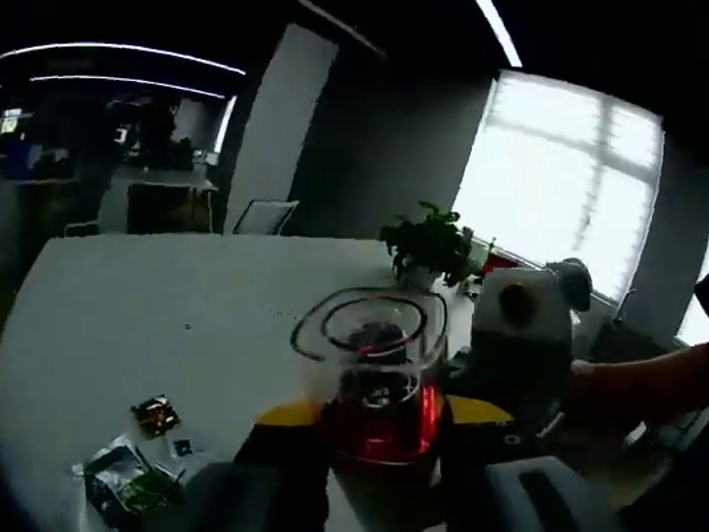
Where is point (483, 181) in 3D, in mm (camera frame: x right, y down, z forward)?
(1179, -799, 2317)

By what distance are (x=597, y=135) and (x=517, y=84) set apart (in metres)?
0.933

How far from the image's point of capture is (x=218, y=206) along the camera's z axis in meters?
2.748

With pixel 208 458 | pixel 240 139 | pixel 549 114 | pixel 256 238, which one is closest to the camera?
pixel 208 458

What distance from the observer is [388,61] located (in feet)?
9.325

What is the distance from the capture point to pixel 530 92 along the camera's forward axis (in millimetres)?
1880

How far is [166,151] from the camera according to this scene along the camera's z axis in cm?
277.3

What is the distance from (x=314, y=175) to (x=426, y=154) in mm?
1634

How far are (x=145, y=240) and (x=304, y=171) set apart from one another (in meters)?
3.263

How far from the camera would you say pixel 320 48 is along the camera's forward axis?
237.9cm

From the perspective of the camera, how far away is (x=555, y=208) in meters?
1.882

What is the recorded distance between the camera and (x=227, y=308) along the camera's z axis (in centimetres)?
59.9

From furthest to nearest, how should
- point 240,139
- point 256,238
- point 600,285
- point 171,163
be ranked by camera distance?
point 171,163
point 240,139
point 600,285
point 256,238

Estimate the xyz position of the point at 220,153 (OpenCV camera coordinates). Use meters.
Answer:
(-1.559, -1.280, 2.762)

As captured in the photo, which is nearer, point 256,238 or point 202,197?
point 256,238

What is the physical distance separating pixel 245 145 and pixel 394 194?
64.27 inches

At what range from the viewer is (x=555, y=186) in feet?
6.111

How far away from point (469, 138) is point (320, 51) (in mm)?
1889

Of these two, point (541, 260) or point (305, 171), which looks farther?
point (305, 171)

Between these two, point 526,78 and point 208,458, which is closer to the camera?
point 208,458

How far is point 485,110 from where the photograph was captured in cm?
218.0

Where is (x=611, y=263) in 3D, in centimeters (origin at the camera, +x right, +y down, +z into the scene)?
(207.7, -3.3, 155.3)

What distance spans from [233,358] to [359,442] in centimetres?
44.8
